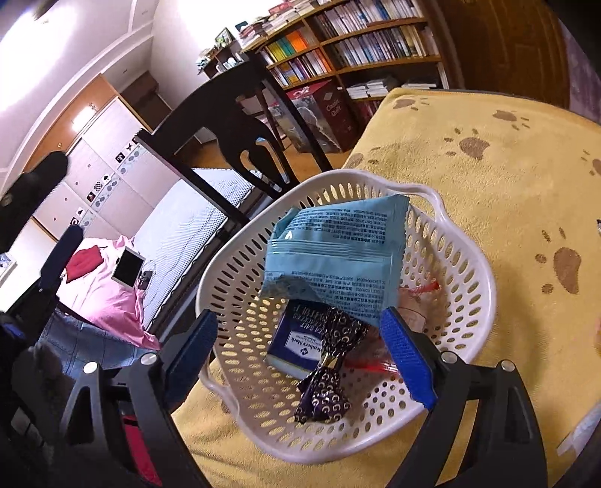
Can you tell how much farther the camera is from the point at (141,214) than from the red-ended wrapped snack at (376,364)?
2.959 m.

Can you tell how much farther the camera is from the yellow paw-print cloth at (488,169) than from the light-blue snack packet at (334,255)?
0.042 m.

Can you tell how much farther the camera is from the navy cracker box at (301,341) than from the white perforated basket at (470,326)?
0.063 m.

Can you tell how much farther the camera is from the point at (164,315) than from the point at (233,264)?
0.859 m.

camera to the purple patterned candy wrapper at (327,387) longer than camera to the point at (356,89)? (Y/N)
N.

